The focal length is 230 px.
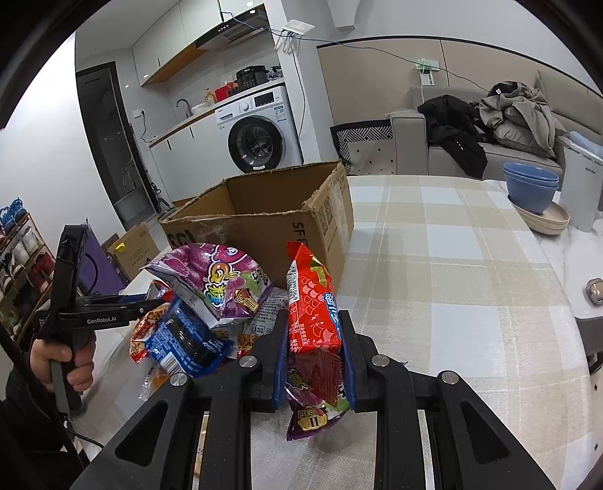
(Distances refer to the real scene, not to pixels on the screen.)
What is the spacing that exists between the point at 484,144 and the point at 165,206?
11.274ft

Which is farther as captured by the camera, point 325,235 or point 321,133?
point 321,133

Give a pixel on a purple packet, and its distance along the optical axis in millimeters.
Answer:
(313, 415), 135 millimeters

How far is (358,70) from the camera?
1515 mm

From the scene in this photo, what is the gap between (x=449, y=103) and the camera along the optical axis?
3.169 feet

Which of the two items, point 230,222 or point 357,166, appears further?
point 357,166

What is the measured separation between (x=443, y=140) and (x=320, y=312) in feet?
4.504

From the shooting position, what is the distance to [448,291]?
0.713ft

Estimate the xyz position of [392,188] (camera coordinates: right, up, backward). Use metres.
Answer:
(0.170, 0.151, -0.445)

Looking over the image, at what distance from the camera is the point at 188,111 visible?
2.148 meters

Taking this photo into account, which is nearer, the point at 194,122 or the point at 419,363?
the point at 419,363

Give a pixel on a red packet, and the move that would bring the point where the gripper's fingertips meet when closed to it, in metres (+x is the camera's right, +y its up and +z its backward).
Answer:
(313, 302), offset (0.000, 0.016, 0.017)

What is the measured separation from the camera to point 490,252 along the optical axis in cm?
24.3

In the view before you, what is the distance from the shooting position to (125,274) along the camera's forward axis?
124.3 centimetres

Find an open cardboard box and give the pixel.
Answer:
[264,211]

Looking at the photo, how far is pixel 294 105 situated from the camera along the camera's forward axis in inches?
59.19

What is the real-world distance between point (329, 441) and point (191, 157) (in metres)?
2.616

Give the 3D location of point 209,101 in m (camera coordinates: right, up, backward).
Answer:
(-1.080, 1.688, -1.854)

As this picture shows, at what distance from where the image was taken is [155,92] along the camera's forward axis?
1.863 m

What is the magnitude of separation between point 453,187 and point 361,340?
1.506 ft
